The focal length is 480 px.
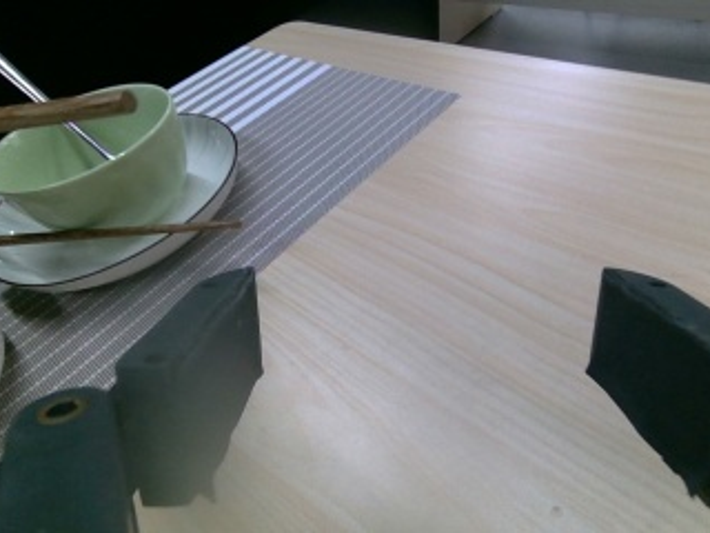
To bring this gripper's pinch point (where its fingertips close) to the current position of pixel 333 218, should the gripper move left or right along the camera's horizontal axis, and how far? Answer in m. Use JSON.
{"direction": "left", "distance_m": 0.029}

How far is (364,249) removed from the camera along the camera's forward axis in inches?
11.46

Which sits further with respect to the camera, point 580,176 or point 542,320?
point 580,176

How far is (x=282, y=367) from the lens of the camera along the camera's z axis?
9.75 inches

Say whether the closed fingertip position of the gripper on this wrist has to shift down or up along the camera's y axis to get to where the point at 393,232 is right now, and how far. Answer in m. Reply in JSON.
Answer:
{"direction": "up", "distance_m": 0.027}

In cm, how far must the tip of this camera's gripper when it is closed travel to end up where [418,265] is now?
16.3

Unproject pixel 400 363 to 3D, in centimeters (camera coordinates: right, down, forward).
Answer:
(2.2, 4.7, 23.3)

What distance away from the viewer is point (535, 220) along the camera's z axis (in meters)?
0.276

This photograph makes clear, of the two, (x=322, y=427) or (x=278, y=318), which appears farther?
(x=278, y=318)

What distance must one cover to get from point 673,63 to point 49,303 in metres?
1.768

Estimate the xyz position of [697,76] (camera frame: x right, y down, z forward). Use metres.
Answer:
(1.019, -0.564, 1.361)

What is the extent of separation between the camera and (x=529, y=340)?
0.739ft

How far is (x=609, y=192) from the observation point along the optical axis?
0.912ft

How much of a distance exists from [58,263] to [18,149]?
84mm

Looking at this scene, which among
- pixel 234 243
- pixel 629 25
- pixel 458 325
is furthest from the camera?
pixel 629 25

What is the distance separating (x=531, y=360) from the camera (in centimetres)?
21.8

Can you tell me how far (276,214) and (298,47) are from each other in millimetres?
281

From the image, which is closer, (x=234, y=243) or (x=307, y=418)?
(x=307, y=418)

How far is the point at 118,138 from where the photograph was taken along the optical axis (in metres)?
0.364

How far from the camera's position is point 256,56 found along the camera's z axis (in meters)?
0.533

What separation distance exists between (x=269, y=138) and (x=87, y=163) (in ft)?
0.449

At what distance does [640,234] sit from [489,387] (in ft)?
0.408

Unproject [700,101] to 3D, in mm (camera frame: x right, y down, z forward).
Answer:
(238, -114, 316)

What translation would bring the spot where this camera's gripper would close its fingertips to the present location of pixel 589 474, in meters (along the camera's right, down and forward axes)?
(0.075, 0.074, 0.069)

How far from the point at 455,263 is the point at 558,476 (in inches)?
4.79

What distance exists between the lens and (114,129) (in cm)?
36.2

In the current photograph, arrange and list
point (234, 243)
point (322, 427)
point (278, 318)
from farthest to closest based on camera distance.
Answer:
1. point (234, 243)
2. point (278, 318)
3. point (322, 427)
